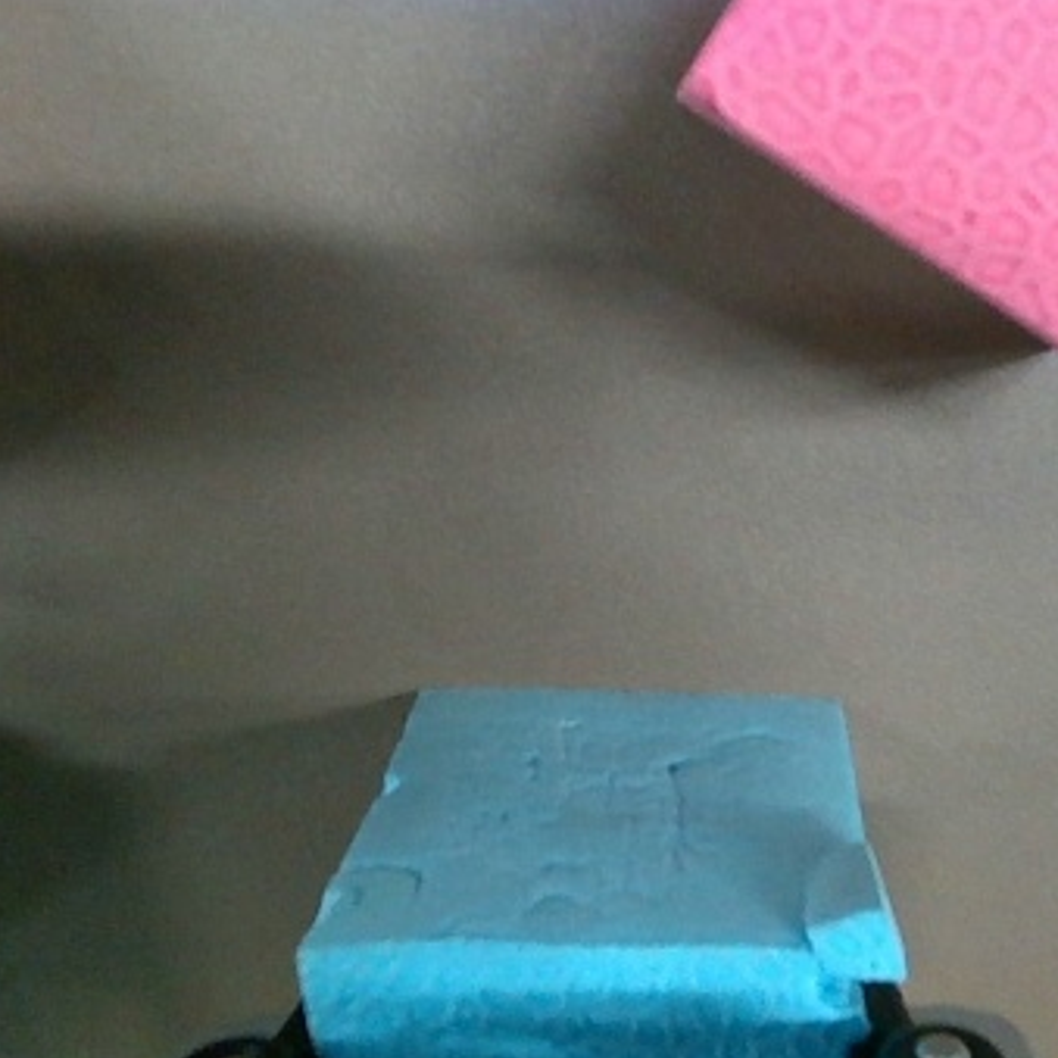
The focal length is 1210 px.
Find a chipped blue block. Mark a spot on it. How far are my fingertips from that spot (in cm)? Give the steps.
Where the fingertips would meet: at (616, 938), depth: about 16.4 cm
Chipped blue block: at (603, 931), depth: about 11.6 cm
Forward = object depth - fingertip depth = 11.6 - 16.4 = -4.8 cm
Right of the fingertips: about 0.2 cm
Down from the fingertips: about -1.8 cm
Straight-line distance = sqrt(forward^2 + right^2 + down^2) = sqrt((-4.8)^2 + 0.2^2 + (-1.8)^2) = 5.1 cm
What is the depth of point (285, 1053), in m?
0.12
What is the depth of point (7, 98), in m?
0.15
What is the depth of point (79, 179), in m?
0.15
